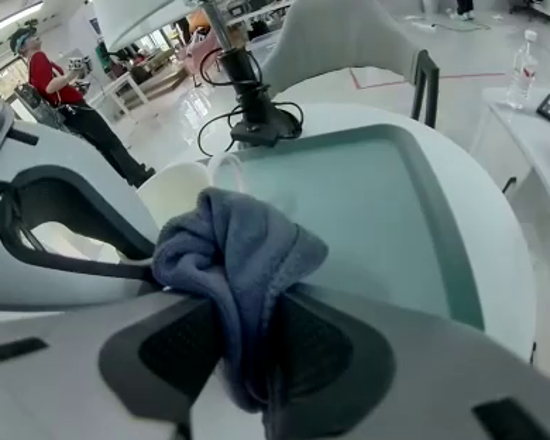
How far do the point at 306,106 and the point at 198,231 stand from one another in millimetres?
264

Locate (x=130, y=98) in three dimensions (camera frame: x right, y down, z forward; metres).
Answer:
(-2.400, -1.965, 2.670)

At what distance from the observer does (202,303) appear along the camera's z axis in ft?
0.279

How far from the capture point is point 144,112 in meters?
2.657

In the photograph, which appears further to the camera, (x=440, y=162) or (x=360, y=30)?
(x=360, y=30)

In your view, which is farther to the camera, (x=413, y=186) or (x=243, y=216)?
(x=413, y=186)

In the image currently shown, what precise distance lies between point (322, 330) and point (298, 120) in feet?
0.817

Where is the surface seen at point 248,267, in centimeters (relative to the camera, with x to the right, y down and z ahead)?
(-1.1, 2.1, 9.7)

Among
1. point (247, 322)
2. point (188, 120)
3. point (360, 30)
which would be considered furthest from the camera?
point (188, 120)

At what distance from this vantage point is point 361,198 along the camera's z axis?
191 mm

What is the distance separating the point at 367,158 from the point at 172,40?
13.822ft

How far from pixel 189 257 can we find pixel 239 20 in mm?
3192

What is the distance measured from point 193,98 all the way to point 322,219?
273.9 centimetres

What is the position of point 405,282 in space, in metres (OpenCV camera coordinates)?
(0.091, 0.046, 0.143)

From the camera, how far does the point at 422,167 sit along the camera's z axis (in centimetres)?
18.5

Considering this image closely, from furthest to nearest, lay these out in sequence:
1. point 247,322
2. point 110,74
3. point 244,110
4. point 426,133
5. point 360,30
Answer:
point 110,74
point 360,30
point 244,110
point 426,133
point 247,322

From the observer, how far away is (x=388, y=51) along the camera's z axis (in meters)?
0.435

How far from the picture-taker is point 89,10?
5.994ft

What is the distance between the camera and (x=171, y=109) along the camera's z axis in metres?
2.292

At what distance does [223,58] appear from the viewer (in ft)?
0.634

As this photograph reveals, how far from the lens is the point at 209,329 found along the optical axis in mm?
92

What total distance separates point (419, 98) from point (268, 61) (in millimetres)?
450

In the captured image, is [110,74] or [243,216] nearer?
[243,216]
